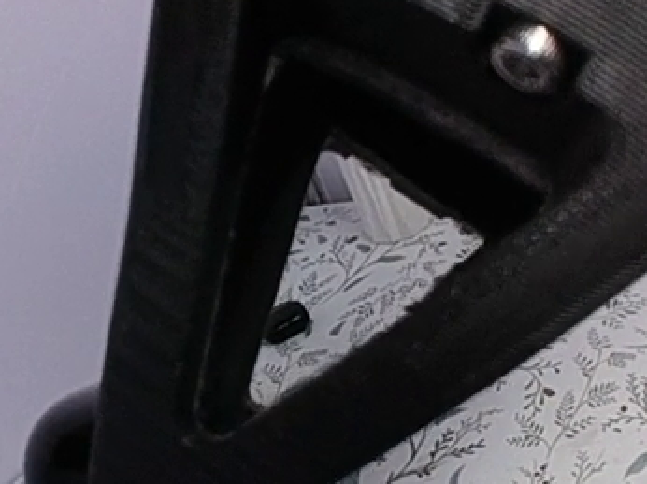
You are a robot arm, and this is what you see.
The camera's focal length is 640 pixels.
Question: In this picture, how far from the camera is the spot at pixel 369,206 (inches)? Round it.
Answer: Estimated at 29 inches.

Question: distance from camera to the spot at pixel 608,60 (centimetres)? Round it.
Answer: Roughly 5 centimetres from the viewpoint.

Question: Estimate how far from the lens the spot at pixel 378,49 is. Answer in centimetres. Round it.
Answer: 6 centimetres from the camera.

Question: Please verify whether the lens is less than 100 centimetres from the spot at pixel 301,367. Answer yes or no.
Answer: yes

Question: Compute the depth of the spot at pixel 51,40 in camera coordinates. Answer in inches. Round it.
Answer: The camera is 25 inches from the spot at pixel 51,40.

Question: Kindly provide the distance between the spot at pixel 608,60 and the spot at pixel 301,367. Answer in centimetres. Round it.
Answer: ~55 centimetres

